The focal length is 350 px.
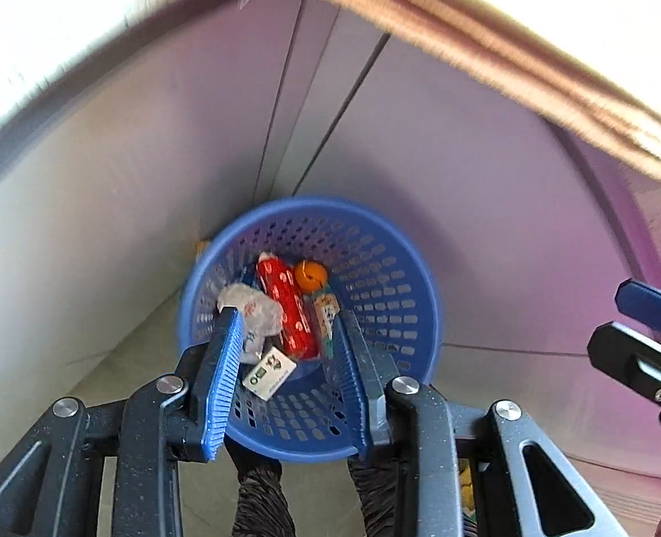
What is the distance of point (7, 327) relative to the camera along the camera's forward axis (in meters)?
0.18

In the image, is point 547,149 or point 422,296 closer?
point 547,149

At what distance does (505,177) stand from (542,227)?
0.173ft

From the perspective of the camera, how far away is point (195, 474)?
2.116ft

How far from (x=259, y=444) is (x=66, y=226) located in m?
0.24

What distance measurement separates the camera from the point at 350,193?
0.41 m

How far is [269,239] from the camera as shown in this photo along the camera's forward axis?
38.6cm

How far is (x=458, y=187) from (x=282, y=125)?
0.20m

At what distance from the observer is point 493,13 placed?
0.09 m

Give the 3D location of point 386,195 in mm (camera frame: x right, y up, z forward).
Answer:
(59, 75, 361)

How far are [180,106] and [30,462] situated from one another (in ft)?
0.66

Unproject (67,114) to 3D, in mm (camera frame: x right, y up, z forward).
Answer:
(-114, 66, 110)

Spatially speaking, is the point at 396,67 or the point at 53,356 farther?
the point at 53,356

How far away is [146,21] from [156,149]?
0.12 metres

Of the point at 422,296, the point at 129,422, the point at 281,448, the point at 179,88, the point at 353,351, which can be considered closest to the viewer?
the point at 129,422

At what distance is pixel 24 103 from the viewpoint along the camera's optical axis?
0.235ft

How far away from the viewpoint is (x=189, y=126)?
0.21 m

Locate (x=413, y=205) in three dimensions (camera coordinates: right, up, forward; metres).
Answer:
(0.084, 0.061, 0.341)

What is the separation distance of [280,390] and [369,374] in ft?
1.29

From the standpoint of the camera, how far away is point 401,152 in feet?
0.97

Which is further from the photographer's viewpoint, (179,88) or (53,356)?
(53,356)

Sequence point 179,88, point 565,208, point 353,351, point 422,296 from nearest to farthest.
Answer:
point 353,351 < point 179,88 < point 565,208 < point 422,296

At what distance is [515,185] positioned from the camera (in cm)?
23.4
